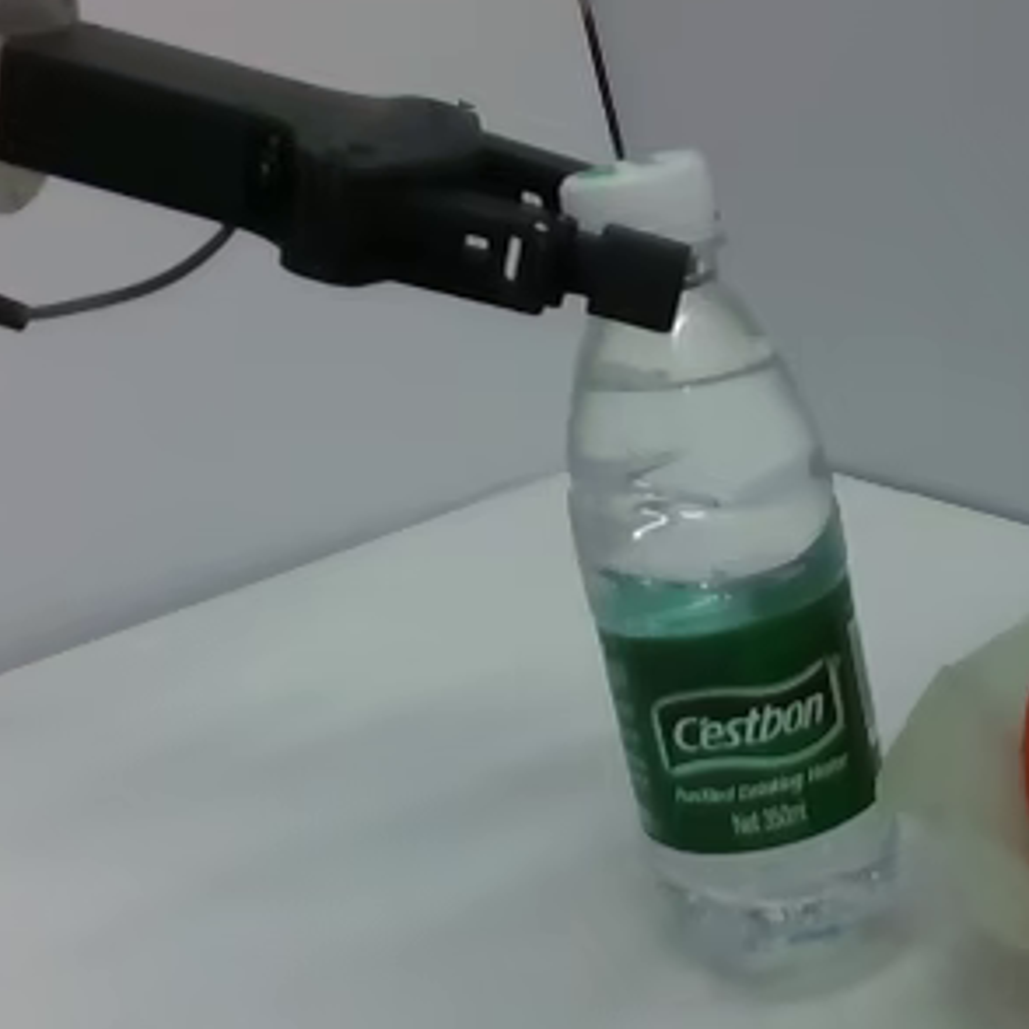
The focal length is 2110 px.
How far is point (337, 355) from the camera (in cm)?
88.8
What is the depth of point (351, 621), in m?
0.818
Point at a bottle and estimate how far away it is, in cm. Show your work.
Location: (708, 533)
Endpoints: (588, 598), (845, 541)
Size in the image = √((845 − 588)² + (598 − 541)²) = 263 px
Physical size ≈ 5.8 cm
Depth = focal length × physical size ÷ size in the image = 2110 × 5.8 ÷ 263 = 46.5 cm
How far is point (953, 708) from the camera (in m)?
0.495
